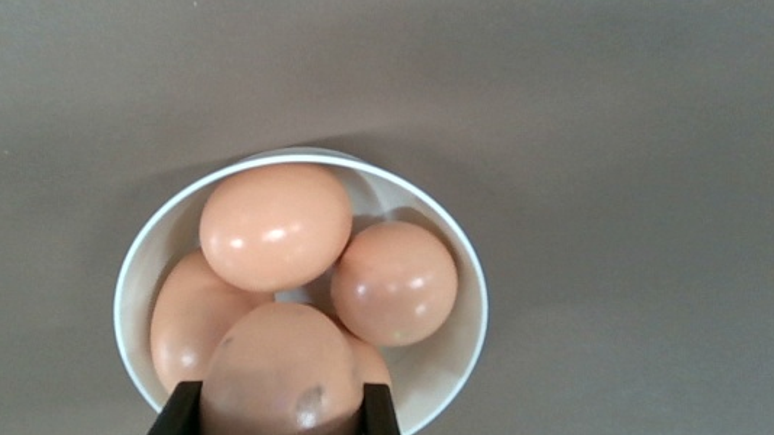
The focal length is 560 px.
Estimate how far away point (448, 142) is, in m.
0.203
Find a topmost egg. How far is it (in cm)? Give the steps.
Location: (276, 222)
Opposite edges: (200, 226), (350, 226)
Span in pixels = 350 − 200 = 150 px
Physical span ≈ 4.5 cm
Distance = focal length × physical span ÷ span in pixels = 560 × 4.5 ÷ 150 = 16.8 cm
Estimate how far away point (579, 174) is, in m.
0.210
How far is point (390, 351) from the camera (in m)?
0.206
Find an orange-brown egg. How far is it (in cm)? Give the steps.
Location: (394, 280)
Opposite edges: (368, 339), (424, 228)
Span in pixels = √((424 − 368)² + (339 − 228)²) = 124 px
Physical span ≈ 4.0 cm
Distance = focal length × physical span ÷ span in pixels = 560 × 4.0 ÷ 124 = 18.1 cm
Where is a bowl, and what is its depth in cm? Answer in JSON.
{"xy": [429, 370], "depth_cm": 19.8}
